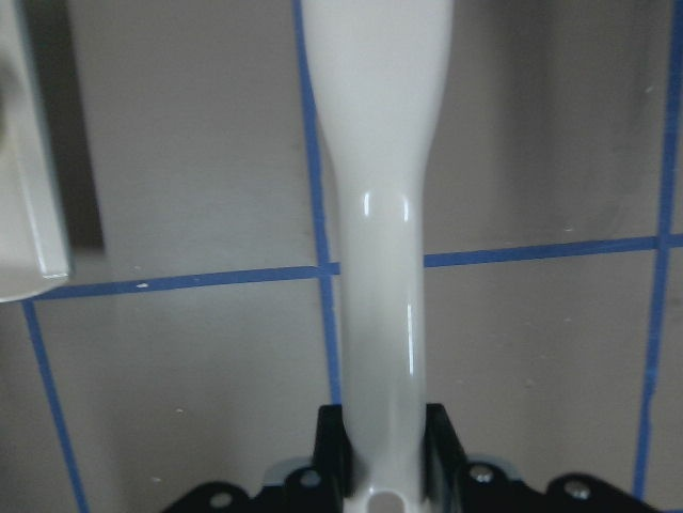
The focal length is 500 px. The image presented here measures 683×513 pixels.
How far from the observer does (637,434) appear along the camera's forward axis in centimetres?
39.7

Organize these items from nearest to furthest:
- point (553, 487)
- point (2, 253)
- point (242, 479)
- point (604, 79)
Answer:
1. point (553, 487)
2. point (604, 79)
3. point (2, 253)
4. point (242, 479)

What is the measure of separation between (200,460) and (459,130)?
34.1cm

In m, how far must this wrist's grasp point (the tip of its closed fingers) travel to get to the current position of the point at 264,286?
0.233

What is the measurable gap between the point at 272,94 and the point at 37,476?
394 mm

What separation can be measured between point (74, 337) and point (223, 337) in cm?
12.3

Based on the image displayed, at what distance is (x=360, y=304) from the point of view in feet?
0.428

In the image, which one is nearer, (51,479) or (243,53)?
(243,53)

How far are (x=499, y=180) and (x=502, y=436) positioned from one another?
0.209m

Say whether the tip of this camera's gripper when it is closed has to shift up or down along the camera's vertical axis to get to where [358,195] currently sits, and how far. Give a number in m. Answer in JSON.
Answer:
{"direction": "up", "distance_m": 0.074}

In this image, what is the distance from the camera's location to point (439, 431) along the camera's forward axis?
0.140 meters

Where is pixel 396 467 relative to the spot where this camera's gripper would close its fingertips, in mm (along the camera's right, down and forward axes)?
(2, -2, -29)

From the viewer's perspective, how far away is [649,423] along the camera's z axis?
1.291ft

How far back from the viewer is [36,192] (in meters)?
0.363

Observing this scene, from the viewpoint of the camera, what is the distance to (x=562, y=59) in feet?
1.062

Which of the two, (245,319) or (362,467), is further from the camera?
(245,319)

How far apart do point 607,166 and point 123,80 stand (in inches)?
13.38

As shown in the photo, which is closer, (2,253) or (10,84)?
(10,84)

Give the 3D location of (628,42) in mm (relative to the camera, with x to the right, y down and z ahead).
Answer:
(184, -140, 319)

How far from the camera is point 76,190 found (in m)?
0.366

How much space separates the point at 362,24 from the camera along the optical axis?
120mm

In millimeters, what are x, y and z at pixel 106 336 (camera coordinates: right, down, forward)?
(-190, 63, 398)

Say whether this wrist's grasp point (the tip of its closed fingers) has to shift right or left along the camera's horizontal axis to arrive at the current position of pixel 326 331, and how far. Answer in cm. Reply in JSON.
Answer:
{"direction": "left", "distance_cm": 2.5}

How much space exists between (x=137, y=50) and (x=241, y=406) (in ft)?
0.916

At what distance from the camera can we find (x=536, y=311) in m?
0.373

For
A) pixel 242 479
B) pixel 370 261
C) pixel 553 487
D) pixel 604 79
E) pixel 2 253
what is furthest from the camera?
pixel 242 479

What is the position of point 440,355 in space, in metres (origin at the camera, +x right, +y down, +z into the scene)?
(0.076, 0.076, 0.387)
